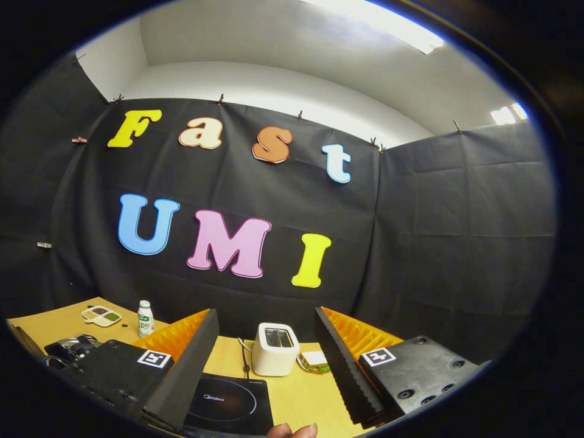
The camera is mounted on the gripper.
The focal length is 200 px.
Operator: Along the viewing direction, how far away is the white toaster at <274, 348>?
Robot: 17.7 inches.
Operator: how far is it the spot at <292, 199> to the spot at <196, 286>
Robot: 26.9 inches.
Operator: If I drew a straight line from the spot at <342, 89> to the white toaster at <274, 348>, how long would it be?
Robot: 96.2 inches.
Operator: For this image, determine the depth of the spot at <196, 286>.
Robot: 31.1 inches.
